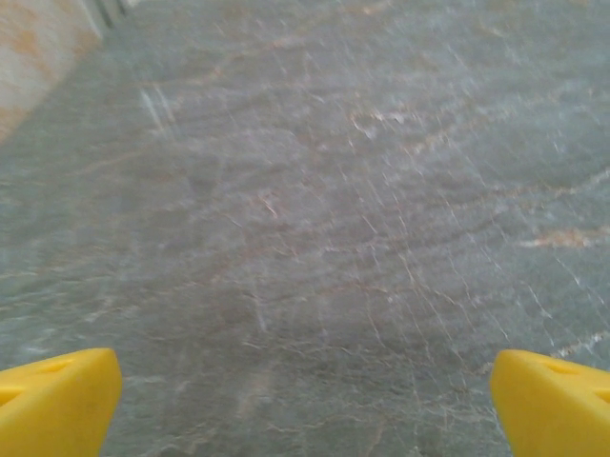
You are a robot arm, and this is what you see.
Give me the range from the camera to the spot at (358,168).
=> ~22.8 cm
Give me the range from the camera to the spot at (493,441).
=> ~13.6 cm
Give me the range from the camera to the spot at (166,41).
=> ~36.3 cm
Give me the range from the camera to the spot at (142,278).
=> ~19.7 cm
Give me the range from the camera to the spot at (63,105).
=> ~31.3 cm
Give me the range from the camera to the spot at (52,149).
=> ~27.6 cm
